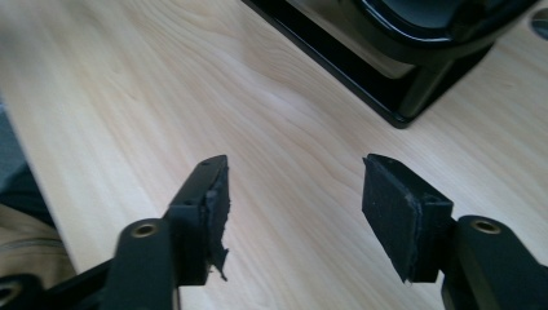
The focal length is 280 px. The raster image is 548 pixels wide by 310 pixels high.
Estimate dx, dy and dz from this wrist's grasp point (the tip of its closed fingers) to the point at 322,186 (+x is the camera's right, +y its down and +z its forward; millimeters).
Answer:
(35, 19, 139)

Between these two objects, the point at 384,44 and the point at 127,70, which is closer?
the point at 384,44

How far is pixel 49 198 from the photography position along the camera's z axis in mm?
272

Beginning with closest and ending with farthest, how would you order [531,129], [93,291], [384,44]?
[93,291] → [384,44] → [531,129]

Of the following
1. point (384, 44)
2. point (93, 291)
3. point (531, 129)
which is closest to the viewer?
point (93, 291)

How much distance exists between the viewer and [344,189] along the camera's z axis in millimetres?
249

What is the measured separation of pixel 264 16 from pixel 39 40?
291 millimetres

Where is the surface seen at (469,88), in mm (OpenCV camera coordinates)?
(193, -66, 273)

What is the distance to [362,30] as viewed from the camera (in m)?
0.189

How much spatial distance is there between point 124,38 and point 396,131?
0.335m

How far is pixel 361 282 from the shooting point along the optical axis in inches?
8.68

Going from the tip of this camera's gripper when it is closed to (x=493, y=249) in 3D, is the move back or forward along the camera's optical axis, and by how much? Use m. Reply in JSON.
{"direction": "back", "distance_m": 0.054}

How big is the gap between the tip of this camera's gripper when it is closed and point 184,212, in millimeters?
54

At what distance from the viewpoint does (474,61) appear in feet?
0.907

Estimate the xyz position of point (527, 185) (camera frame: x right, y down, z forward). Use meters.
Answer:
(0.216, 0.025, 0.236)

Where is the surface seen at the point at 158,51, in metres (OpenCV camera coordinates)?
(-0.136, -0.125, 0.332)

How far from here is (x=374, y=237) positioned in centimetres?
23.2

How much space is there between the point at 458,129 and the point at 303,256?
0.605 feet

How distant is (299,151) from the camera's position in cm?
26.6

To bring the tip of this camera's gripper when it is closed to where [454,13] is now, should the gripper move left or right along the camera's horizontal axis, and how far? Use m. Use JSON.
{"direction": "right", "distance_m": 0.096}

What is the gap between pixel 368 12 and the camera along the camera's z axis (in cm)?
17.6

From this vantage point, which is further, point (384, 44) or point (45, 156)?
point (45, 156)

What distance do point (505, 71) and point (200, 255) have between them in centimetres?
34.0

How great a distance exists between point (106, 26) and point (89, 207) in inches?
9.34

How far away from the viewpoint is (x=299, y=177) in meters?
0.256

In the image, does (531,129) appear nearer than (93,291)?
No

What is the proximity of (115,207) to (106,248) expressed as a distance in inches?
1.46
